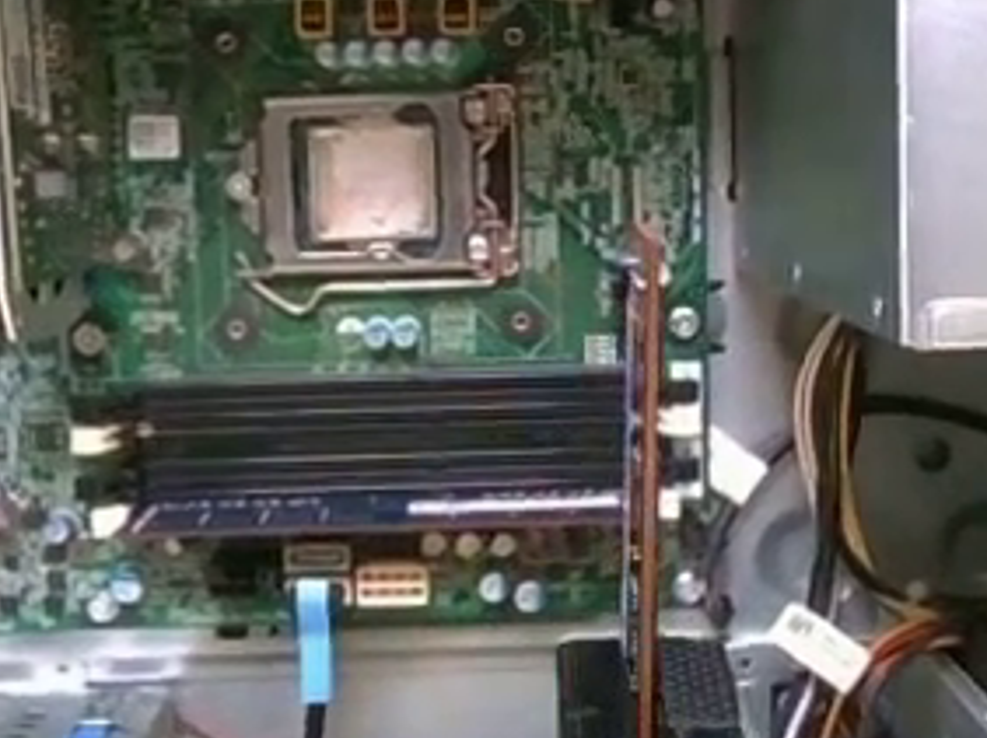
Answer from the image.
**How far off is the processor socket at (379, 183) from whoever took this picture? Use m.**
Roughly 0.360 metres from the viewpoint.

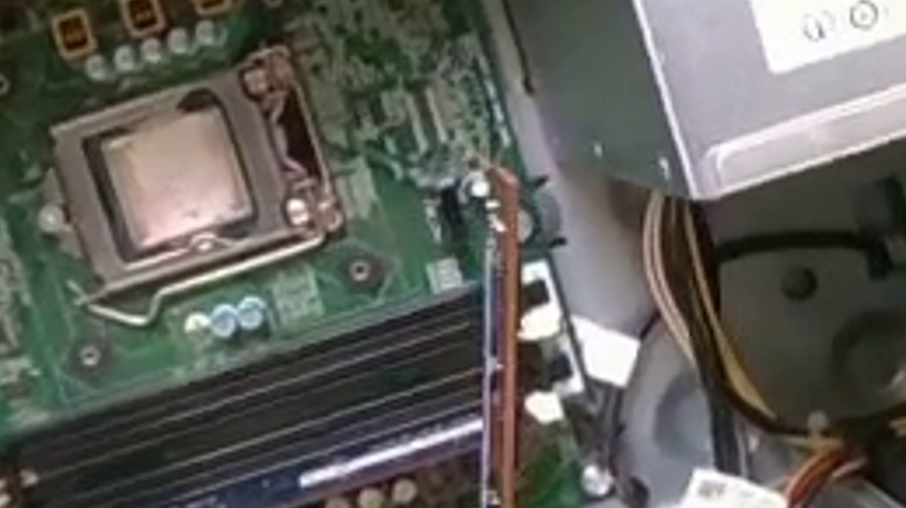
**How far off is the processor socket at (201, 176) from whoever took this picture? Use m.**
Roughly 0.360 metres from the viewpoint.

